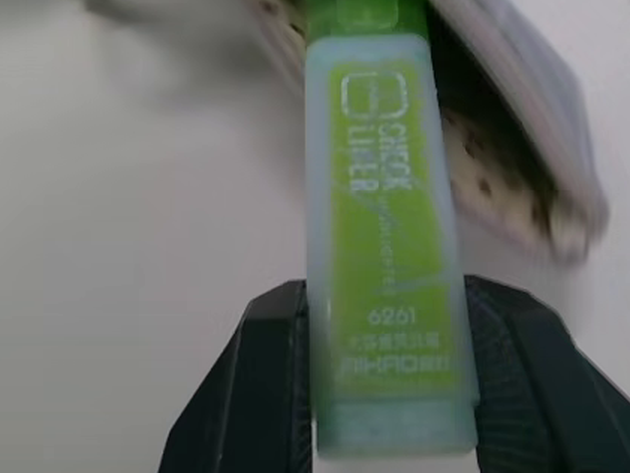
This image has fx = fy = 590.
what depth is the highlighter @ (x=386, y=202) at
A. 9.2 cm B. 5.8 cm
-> A. 9.2 cm
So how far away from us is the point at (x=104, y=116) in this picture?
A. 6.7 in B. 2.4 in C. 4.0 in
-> A. 6.7 in
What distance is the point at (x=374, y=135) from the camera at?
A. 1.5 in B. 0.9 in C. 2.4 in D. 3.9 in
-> D. 3.9 in
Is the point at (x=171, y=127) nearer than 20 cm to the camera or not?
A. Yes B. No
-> A. Yes
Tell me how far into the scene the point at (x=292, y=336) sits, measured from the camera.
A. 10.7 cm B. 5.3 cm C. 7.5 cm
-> C. 7.5 cm
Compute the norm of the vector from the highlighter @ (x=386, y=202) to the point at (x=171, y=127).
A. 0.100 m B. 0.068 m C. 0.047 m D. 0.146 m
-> A. 0.100 m
